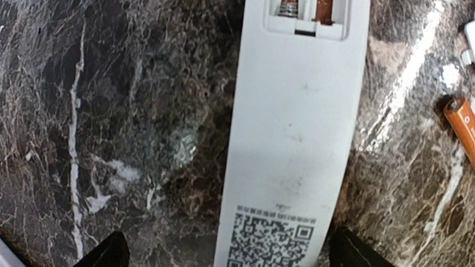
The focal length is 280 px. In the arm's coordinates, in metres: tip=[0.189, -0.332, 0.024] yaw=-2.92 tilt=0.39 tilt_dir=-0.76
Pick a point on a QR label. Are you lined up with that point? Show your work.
QR label: at (268, 248)
Spot straight below the gripper: (230, 247)
Offset right in the image ≈ 0.014 m
Offset up in the image ≈ 0.008 m
Image right, in the arm's axes = (cos(yaw), sin(yaw)) = (cos(-2.92), sin(-2.92)) = (-0.976, -0.220)
Image up, in the arm's axes = (-sin(yaw), cos(yaw)) = (0.220, -0.976)
Move = offset right × image right + offset up × image up = 0.014 × (-0.976, -0.220) + 0.008 × (0.220, -0.976) = (-0.012, -0.011) m
New position = tip + move = (0.189, -0.332) + (-0.012, -0.011) = (0.177, -0.343) m
Distance to move = √((-0.012)² + (-0.011)²) = 0.016 m
Lined up (within 0.02 m)? 0.016 < 0.02, so yes
